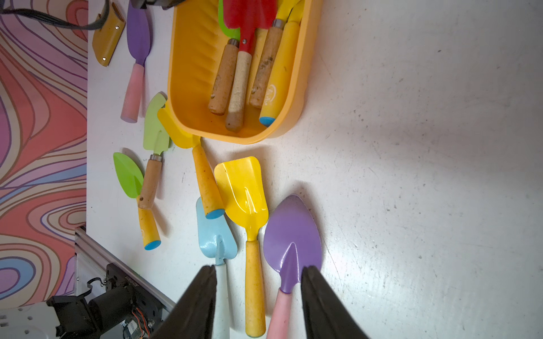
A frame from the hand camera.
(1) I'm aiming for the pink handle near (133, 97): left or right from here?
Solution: left
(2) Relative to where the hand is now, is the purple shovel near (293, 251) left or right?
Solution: right
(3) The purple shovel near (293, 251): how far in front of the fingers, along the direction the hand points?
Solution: ~9.8 cm
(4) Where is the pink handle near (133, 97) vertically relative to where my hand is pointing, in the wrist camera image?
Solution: 4.4 cm up
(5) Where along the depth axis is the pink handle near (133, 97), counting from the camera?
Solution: ~34.3 cm
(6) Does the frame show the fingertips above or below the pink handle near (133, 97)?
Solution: below
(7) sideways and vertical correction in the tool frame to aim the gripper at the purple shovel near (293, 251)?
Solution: 3.4 cm right; 9.2 cm down
